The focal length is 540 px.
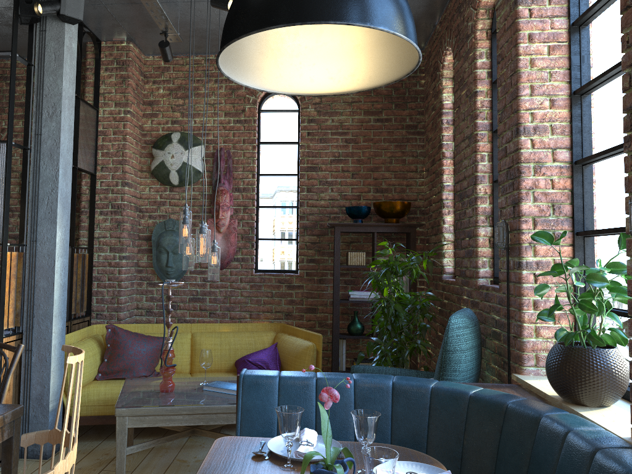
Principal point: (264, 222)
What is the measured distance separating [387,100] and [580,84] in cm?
250

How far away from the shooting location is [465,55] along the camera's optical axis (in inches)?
143

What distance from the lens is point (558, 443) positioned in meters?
1.79

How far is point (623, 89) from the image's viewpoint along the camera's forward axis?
175 centimetres

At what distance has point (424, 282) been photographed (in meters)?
4.93

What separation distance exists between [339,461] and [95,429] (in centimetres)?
335

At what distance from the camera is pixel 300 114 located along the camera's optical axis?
516cm

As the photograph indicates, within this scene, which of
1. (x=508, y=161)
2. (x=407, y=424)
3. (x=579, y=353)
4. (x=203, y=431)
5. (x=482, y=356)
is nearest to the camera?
(x=579, y=353)

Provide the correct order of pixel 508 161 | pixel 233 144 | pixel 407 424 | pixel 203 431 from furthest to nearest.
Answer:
pixel 233 144
pixel 203 431
pixel 508 161
pixel 407 424

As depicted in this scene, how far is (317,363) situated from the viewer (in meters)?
4.33

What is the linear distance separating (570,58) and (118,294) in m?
3.81

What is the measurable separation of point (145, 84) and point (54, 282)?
7.85ft

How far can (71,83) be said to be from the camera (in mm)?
3900

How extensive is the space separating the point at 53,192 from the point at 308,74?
2602 millimetres

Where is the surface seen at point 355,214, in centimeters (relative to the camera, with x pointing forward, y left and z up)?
(467, -78, 7)

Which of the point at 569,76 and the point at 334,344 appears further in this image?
the point at 334,344

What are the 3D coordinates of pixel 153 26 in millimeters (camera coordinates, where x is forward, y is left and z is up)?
(4649, 953, 1682)

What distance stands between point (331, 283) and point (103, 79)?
9.21ft

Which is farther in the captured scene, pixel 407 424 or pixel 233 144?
pixel 233 144

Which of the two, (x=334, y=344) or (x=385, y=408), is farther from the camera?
(x=334, y=344)

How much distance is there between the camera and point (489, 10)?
3382mm

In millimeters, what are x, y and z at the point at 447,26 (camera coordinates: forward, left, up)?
(4162, -1395, 1506)

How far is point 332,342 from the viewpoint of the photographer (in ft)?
15.2
